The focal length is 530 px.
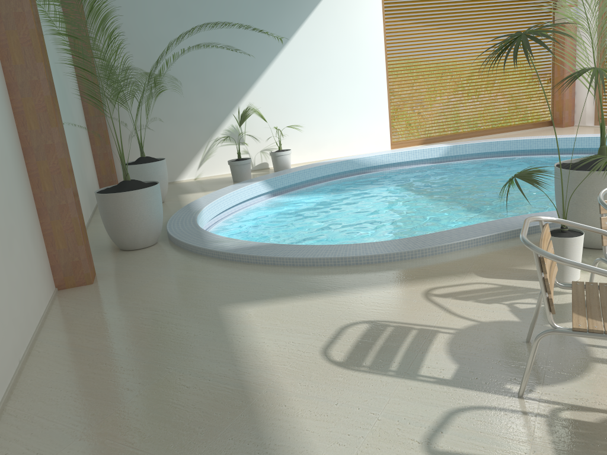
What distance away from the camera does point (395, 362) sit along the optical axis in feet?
9.21

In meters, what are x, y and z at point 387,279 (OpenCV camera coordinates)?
(0.63, 0.40, 3.97)

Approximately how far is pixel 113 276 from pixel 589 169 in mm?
4051

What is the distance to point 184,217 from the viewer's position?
6.43 metres

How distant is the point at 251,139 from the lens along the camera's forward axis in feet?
32.9

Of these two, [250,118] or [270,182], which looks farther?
[250,118]

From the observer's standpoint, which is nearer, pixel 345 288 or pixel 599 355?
pixel 599 355

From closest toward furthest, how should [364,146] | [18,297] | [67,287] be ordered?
[18,297]
[67,287]
[364,146]

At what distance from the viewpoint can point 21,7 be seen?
13.1 ft

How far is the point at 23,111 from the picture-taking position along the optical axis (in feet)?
13.6

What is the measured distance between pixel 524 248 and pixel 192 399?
2981mm

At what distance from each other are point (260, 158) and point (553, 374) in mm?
8135

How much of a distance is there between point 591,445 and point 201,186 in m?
7.75

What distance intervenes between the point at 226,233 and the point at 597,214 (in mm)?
4309

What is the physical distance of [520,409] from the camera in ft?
7.60

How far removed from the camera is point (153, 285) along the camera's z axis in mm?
4392

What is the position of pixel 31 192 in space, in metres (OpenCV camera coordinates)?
(-2.22, -0.29, 4.28)

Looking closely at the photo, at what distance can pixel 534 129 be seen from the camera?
1175 cm

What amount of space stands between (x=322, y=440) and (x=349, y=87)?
892 cm

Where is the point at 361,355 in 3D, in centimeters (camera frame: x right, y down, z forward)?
(32, 71, 292)

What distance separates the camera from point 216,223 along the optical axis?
737 cm

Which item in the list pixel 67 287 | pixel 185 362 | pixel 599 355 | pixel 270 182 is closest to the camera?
pixel 599 355

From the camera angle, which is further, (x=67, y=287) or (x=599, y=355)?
(x=67, y=287)
